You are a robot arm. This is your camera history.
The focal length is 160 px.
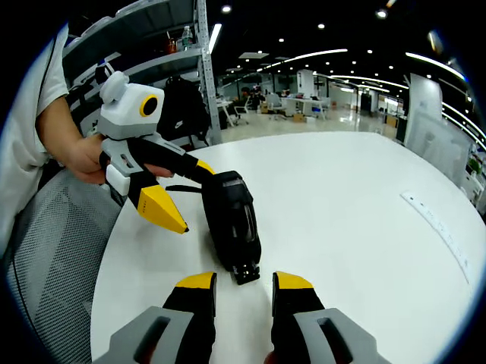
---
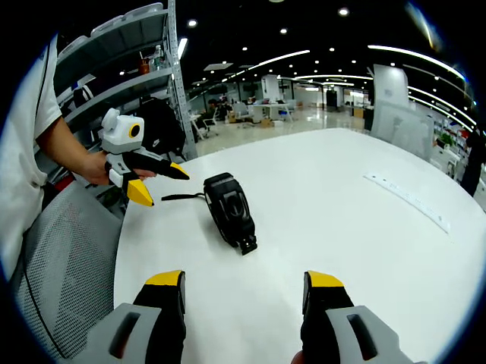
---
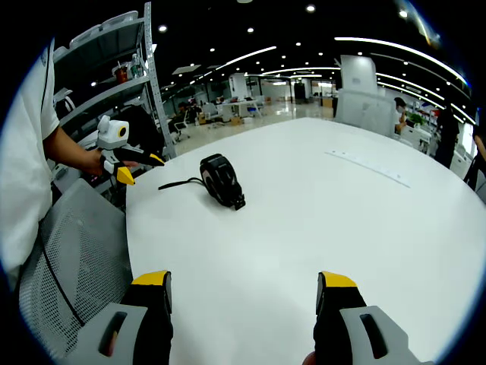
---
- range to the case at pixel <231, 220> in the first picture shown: 0.146 meters
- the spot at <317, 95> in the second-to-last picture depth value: 4.843 meters
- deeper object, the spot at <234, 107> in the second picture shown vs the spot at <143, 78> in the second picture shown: the spot at <234, 107> in the second picture shown
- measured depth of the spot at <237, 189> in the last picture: 0.288 meters
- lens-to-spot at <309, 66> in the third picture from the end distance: 4.117 meters
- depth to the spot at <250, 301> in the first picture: 0.131 meters
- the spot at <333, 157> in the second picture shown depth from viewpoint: 0.429 meters
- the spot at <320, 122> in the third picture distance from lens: 0.745 meters
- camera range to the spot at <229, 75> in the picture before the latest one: 4.944 meters
